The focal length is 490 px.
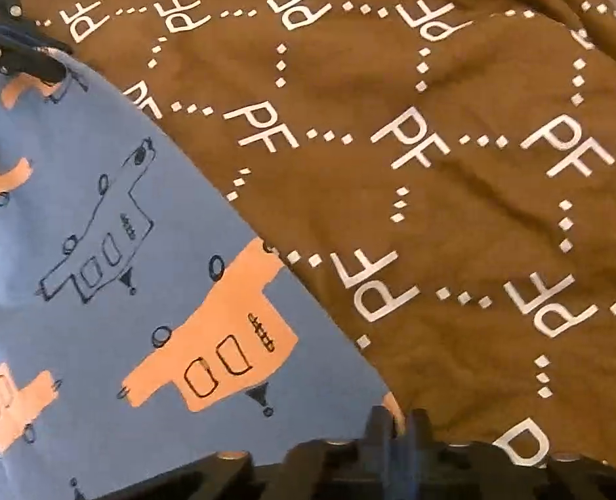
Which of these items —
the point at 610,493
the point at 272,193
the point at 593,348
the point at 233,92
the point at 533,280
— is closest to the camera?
the point at 610,493

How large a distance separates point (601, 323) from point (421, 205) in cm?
9.0

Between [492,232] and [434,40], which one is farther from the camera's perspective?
[434,40]

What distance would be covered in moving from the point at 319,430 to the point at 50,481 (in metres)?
0.128

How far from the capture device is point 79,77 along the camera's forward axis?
24.4 cm

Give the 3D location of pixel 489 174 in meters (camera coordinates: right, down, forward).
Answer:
(0.076, -0.034, 0.198)

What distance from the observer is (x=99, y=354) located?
0.198m

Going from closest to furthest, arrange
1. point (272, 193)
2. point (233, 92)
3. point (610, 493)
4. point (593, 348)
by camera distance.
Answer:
point (610, 493) < point (593, 348) < point (272, 193) < point (233, 92)

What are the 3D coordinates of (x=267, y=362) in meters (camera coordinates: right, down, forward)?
(-0.015, 0.040, 0.172)

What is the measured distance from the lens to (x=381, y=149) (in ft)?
0.736

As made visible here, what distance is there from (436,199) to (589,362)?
0.094m

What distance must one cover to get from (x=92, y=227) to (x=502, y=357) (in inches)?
7.69

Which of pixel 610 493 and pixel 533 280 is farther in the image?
pixel 533 280

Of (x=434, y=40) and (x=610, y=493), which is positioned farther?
(x=434, y=40)

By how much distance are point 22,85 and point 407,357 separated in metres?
0.275

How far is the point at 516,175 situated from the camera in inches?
7.55

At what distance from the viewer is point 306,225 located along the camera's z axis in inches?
8.04

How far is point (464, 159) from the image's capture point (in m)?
0.205

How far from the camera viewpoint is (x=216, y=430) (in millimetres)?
166

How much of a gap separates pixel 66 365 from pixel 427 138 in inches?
7.65

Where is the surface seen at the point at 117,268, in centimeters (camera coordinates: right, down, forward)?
(-8.8, 0.6, 21.4)

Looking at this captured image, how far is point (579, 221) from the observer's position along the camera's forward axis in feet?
0.574

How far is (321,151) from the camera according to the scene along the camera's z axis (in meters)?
0.229
